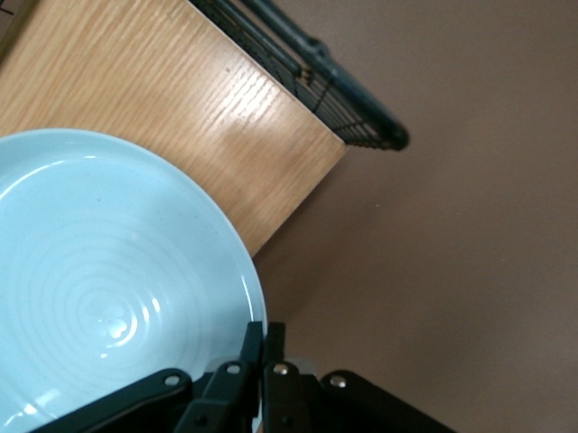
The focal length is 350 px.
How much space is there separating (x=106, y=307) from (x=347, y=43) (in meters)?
0.273

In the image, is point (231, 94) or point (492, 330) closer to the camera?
point (231, 94)

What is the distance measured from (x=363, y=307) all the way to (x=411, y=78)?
222 mm

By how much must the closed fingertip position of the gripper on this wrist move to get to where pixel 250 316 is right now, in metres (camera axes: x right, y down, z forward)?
(-0.009, -0.012, 0.006)

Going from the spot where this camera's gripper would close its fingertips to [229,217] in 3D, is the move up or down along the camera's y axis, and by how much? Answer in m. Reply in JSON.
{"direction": "up", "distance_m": 0.060}

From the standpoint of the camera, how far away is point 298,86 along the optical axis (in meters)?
0.167

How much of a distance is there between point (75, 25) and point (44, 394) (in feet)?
0.621

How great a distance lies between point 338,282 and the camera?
35.1 cm

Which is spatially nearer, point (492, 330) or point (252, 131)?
point (252, 131)

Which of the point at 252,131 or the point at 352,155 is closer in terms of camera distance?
the point at 252,131

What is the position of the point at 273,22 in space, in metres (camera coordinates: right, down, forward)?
(-0.007, -0.076, 0.134)

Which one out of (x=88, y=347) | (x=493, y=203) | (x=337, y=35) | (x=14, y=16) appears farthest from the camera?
(x=493, y=203)

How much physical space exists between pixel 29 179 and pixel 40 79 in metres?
0.047

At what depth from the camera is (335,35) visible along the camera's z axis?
11.79 inches

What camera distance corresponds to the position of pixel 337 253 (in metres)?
0.344

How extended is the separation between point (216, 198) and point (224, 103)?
47 millimetres

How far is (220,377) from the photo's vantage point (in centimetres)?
11.4

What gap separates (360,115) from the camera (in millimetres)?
95

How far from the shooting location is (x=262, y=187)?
0.574ft

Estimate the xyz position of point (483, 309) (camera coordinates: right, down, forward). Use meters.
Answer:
(0.197, 0.094, 0.355)

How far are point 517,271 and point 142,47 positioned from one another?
37.2 cm

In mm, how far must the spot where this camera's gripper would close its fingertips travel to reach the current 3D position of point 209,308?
35

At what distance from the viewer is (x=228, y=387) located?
0.109 m

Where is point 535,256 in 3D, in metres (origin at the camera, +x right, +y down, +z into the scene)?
(0.240, 0.038, 0.341)

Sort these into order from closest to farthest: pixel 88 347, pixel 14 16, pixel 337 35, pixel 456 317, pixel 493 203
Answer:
pixel 14 16
pixel 88 347
pixel 337 35
pixel 493 203
pixel 456 317

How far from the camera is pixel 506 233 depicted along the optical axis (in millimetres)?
336

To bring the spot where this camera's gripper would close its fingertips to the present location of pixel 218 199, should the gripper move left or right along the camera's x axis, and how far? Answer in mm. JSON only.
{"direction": "left", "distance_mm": 26}
